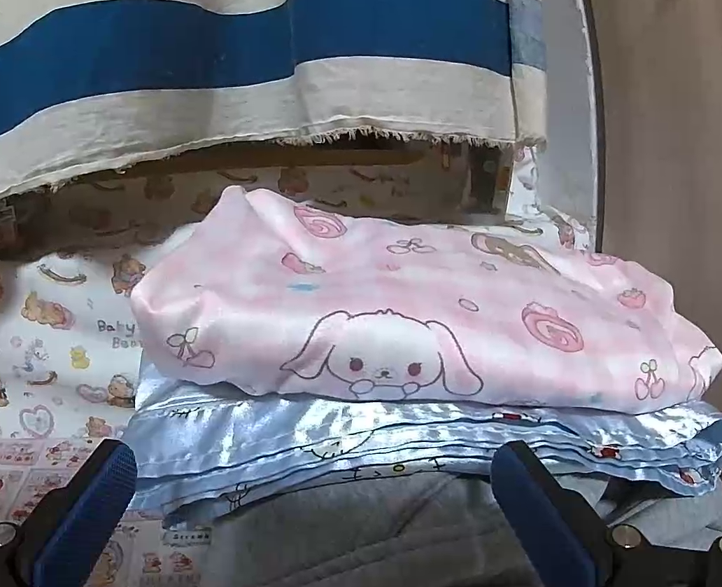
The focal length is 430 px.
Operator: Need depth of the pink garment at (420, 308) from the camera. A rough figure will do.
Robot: 14 cm.
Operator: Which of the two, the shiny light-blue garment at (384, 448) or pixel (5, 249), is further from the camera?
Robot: Pixel (5, 249).
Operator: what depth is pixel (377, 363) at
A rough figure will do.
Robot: 13 cm.
